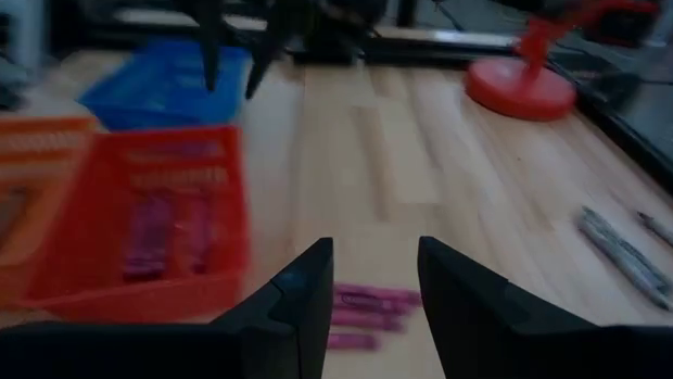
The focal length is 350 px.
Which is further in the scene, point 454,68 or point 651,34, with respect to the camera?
point 651,34

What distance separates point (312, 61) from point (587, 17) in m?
0.372

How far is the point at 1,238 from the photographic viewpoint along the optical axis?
0.855 feet

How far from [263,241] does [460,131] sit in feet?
0.904

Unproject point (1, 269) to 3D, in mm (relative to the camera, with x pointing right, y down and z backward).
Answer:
(-176, 42, -186)

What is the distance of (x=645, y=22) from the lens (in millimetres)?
3007

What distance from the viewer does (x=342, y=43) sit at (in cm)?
53.1

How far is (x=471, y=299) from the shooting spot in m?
0.069

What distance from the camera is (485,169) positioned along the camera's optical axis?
1.209ft

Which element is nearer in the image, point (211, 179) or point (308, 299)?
point (308, 299)

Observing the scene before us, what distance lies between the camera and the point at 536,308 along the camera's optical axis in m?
0.062

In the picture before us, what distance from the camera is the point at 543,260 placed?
28.3cm

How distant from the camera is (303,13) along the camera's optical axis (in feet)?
0.811

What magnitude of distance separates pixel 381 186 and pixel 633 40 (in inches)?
159.22

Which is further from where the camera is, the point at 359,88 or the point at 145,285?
the point at 359,88

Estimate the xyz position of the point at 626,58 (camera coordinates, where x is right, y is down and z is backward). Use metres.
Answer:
(2.461, -1.114, -2.913)

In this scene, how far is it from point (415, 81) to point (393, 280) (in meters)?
0.345

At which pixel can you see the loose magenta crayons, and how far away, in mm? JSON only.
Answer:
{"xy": [365, 305], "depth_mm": 237}
